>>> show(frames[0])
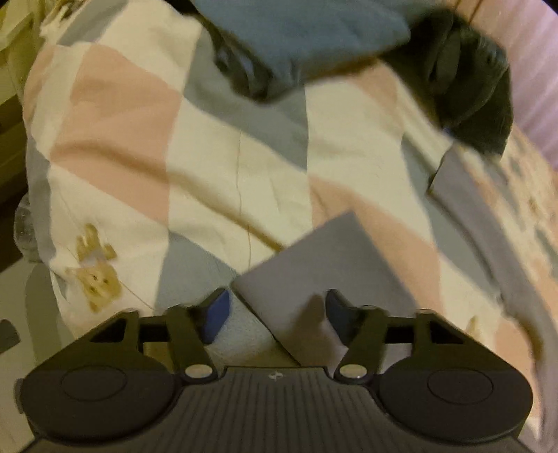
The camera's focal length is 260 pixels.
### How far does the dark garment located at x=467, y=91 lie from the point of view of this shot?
approximately 9.4 inches

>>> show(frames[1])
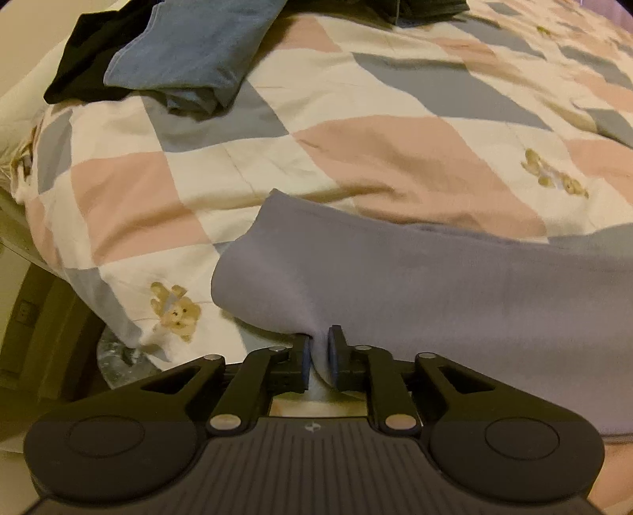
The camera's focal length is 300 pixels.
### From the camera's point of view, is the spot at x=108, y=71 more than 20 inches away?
no

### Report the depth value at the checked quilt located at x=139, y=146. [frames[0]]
approximately 7.0 inches

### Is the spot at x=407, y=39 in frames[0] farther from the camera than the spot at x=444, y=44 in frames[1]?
no

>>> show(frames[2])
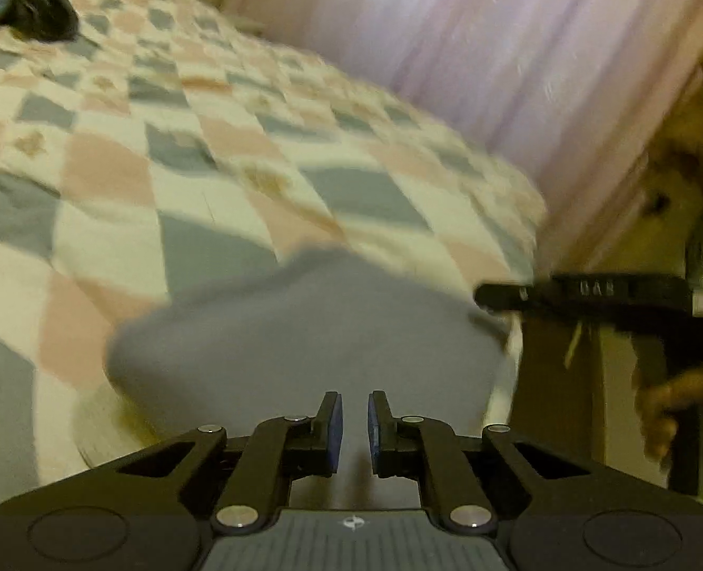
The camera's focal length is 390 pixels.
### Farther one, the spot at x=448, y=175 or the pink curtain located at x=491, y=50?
the pink curtain located at x=491, y=50

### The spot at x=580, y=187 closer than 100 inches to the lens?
yes

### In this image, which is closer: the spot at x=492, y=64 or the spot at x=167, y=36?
the spot at x=167, y=36

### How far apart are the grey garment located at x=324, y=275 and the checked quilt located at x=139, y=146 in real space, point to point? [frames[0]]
approximately 6.7 inches

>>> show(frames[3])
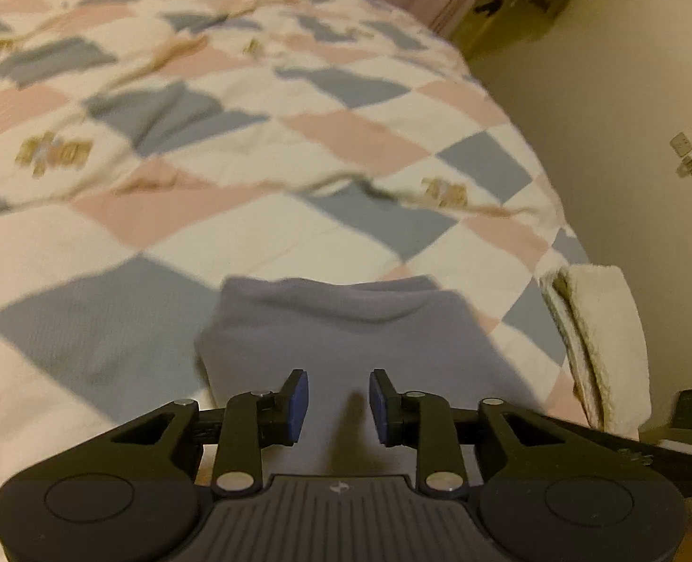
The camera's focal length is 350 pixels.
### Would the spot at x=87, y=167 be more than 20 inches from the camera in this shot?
no

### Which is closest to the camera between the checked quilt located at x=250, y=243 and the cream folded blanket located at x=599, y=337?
the checked quilt

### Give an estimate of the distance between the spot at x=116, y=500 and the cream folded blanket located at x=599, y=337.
approximately 21.6 inches

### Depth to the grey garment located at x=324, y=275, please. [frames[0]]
approximately 6.9 inches

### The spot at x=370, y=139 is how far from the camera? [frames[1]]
approximately 9.0 inches

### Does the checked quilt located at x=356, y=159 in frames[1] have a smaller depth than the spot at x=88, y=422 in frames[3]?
no

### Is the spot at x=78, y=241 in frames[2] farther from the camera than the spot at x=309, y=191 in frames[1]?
yes

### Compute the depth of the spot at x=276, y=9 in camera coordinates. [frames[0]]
approximately 7.5 inches

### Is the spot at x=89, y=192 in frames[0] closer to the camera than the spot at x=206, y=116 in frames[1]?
yes

